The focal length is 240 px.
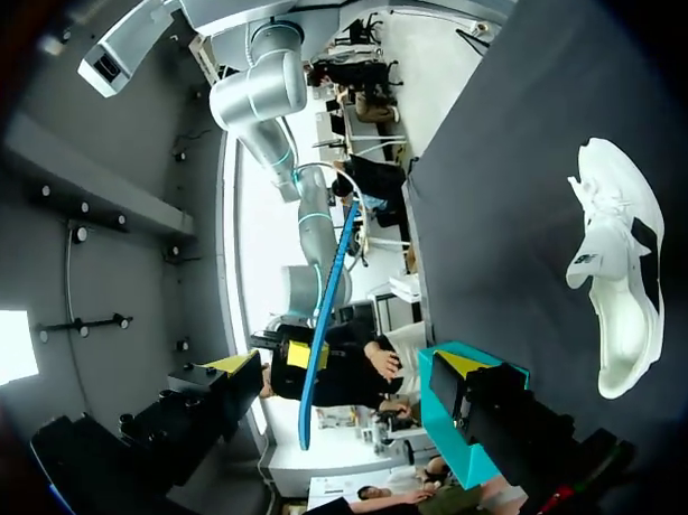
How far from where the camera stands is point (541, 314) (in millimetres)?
310

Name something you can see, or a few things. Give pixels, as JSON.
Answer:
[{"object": "insole", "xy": [325, 316]}, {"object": "shoe", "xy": [617, 282]}]

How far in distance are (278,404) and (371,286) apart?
7.571 ft

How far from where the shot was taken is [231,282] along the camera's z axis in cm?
286.2

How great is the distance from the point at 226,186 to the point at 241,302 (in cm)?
166.5

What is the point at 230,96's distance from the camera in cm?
31.5

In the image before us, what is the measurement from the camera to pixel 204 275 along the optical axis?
2.839m

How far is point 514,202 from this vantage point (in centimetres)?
36.2

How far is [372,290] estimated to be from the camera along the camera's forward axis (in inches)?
122.28

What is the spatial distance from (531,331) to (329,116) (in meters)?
3.656

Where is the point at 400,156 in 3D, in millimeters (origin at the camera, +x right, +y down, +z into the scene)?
(768, -1394, 2975)

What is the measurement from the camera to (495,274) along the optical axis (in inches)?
18.09

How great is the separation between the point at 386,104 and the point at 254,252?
278.7 centimetres

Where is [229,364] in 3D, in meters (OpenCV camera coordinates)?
(-0.046, 0.042, 0.080)

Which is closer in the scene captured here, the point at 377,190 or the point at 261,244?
the point at 377,190

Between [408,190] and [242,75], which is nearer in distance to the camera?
[242,75]

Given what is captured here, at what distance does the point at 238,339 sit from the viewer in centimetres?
277.7
